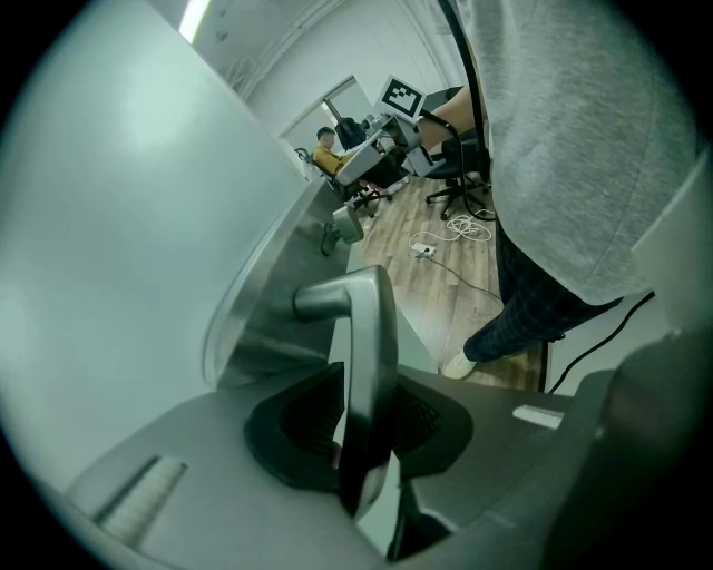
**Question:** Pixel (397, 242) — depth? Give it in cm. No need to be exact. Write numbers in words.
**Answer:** One hundred fifty centimetres

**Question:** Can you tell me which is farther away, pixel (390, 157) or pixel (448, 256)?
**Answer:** Pixel (448, 256)

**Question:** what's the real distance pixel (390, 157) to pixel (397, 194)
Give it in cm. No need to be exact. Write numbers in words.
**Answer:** One hundred ninety-seven centimetres

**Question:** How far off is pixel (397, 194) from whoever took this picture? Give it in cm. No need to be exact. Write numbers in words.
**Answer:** One hundred ninety-six centimetres

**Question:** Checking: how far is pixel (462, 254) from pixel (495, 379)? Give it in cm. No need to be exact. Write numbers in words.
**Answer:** Eighty-three centimetres

